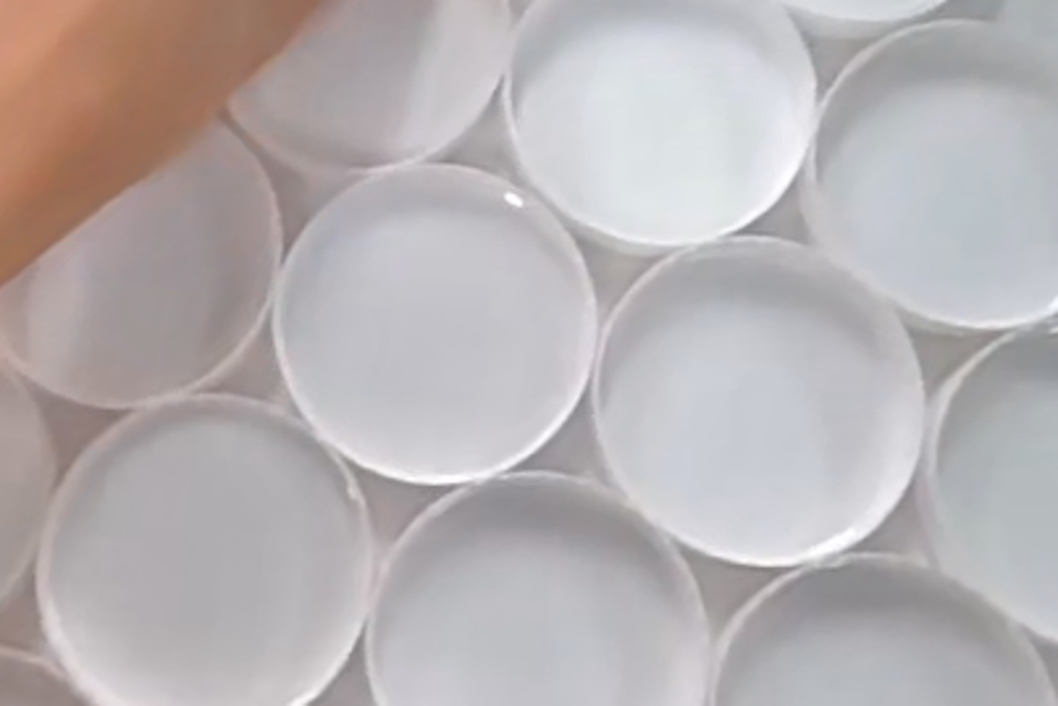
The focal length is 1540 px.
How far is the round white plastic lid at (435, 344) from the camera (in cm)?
37.6
